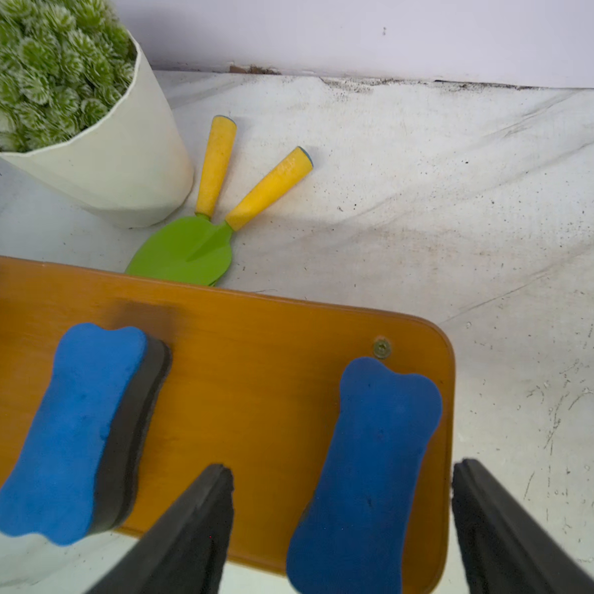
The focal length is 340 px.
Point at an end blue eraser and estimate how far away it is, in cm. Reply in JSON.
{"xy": [376, 436], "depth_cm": 11.5}
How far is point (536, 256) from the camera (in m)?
0.309
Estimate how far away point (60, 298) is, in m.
0.165
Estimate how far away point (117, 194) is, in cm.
29.2
